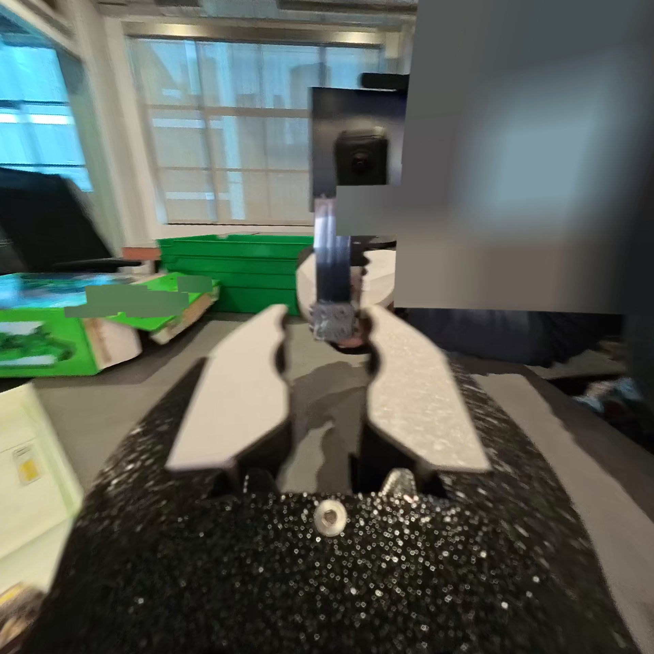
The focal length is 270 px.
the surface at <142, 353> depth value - 13.9 inches
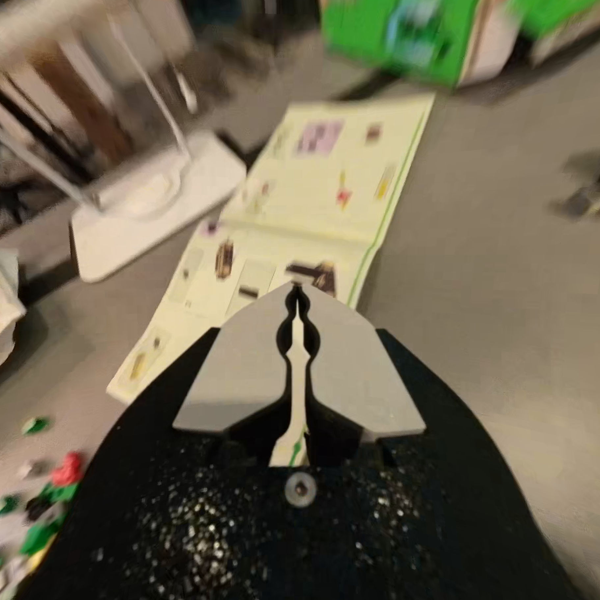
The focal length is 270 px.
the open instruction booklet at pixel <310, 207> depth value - 10.5 inches
